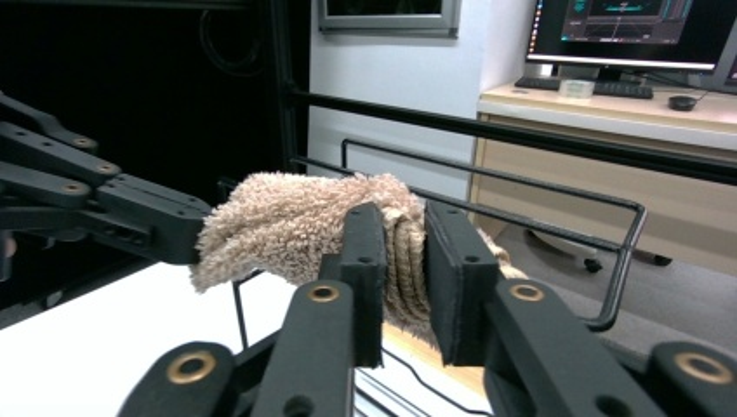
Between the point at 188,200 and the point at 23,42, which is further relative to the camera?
the point at 23,42

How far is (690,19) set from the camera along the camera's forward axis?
1.216 m

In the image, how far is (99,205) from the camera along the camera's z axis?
142 mm

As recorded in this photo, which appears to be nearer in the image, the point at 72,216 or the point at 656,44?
the point at 72,216

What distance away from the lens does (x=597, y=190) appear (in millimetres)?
1211

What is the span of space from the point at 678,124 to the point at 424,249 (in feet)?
4.077

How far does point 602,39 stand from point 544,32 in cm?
20.6

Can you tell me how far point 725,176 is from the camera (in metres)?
0.735

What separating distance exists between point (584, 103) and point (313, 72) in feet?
3.608

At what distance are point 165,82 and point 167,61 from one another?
0.230 feet

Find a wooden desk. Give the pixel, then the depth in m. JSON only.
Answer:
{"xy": [600, 105], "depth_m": 1.147}

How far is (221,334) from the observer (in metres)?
0.458

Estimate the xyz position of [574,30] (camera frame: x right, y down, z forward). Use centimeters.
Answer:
(78.3, -67.4, 142.1)

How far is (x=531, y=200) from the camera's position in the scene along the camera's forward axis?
4.453 feet

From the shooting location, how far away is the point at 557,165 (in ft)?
4.158

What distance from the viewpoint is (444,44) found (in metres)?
1.304

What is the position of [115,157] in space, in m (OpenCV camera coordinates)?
(-0.845, -0.170, 1.257)

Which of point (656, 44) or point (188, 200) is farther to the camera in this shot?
point (656, 44)
